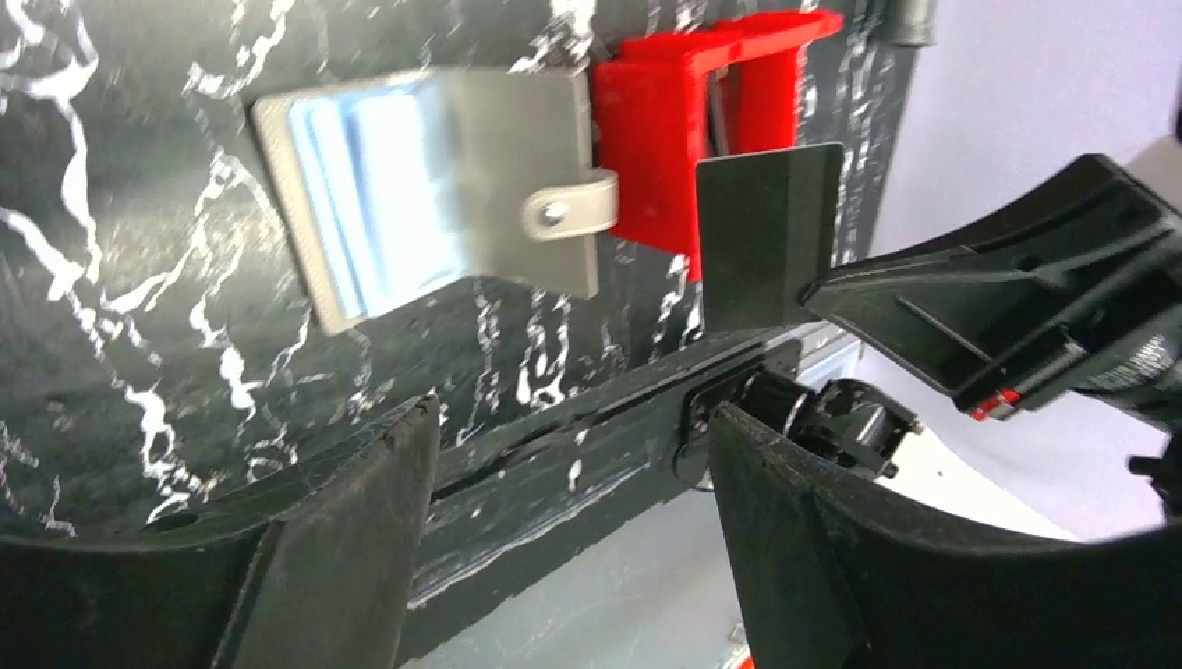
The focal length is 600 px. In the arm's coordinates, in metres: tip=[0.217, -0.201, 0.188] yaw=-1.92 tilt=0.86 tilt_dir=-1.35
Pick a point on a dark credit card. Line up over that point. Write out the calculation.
Dark credit card: pixel (768, 230)
Where the gripper would land: (300, 257)
Gap right in the image ≈ 0.128 m
Gap up in the image ≈ 0.016 m
Image right, in the arm's axes = (cos(yaw), sin(yaw)) = (cos(-1.92), sin(-1.92)) = (-0.342, -0.940)
Image up, in the arm's axes = (-sin(yaw), cos(yaw)) = (0.940, -0.342)
Move = gap right · image right + gap up · image up = 0.128 · (-0.342, -0.940) + 0.016 · (0.940, -0.342) = (-0.029, -0.126) m
Target = tip + move = (0.217, -0.201) + (-0.029, -0.126) = (0.188, -0.327) m
Distance to move = √((-0.029)² + (-0.126)²) = 0.129 m
Lined up before the move (within 0.02 m)? 0.129 ≥ 0.02, so no
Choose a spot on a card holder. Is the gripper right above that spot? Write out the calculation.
Card holder: pixel (420, 195)
Where the gripper would land: (300, 257)
Gap right in the image ≈ 0.054 m
Gap up in the image ≈ 0.020 m
Image right, in the arm's axes = (cos(yaw), sin(yaw)) = (cos(-1.92), sin(-1.92)) = (-0.342, -0.940)
Image up, in the arm's axes = (-sin(yaw), cos(yaw)) = (0.940, -0.342)
Move = gap right · image right + gap up · image up = 0.054 · (-0.342, -0.940) + 0.020 · (0.940, -0.342) = (0.000, -0.058) m
Target = tip + move = (0.217, -0.201) + (0.000, -0.058) = (0.217, -0.259) m
Distance to move = √(0.000² + (-0.058)²) = 0.058 m
Lined up (within 0.02 m)? 0.058 ≥ 0.02, so no
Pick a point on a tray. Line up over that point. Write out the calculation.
Tray: pixel (655, 126)
Where the gripper would land: (300, 257)
Gap right in the image ≈ 0.176 m
Gap up in the image ≈ 0.043 m
Image right, in the arm's axes = (cos(yaw), sin(yaw)) = (cos(-1.92), sin(-1.92)) = (-0.342, -0.940)
Image up, in the arm's axes = (-sin(yaw), cos(yaw)) = (0.940, -0.342)
Move = gap right · image right + gap up · image up = 0.176 · (-0.342, -0.940) + 0.043 · (0.940, -0.342) = (-0.020, -0.180) m
Target = tip + move = (0.217, -0.201) + (-0.020, -0.180) = (0.197, -0.381) m
Distance to move = √((-0.020)² + (-0.180)²) = 0.181 m
Lined up before the move (within 0.02 m)? 0.181 ≥ 0.02, so no
